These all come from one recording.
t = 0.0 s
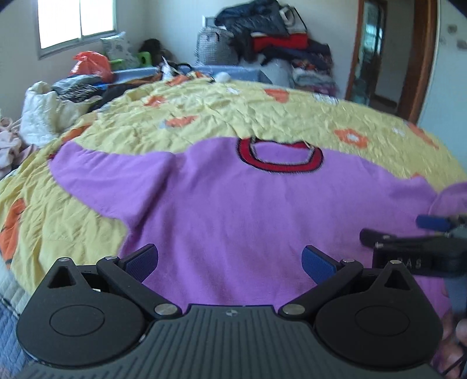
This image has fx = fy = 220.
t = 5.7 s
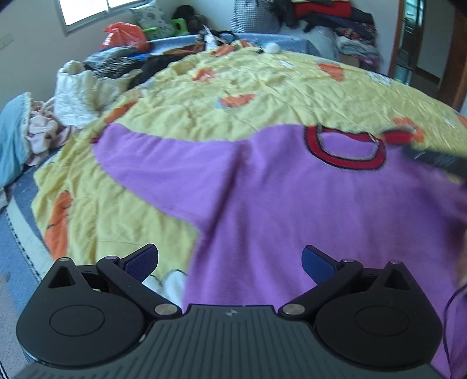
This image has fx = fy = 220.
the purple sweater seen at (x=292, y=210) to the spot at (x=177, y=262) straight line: 6.5 inches
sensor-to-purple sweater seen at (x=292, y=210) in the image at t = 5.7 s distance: 11.1 inches
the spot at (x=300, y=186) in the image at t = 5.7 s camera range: 12.0 inches
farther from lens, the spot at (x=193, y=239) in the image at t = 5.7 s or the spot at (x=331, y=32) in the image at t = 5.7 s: the spot at (x=331, y=32) in the image at t = 5.7 s
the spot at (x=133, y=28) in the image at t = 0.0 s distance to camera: 78.6 inches
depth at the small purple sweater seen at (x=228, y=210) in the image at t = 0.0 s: 11.6 inches
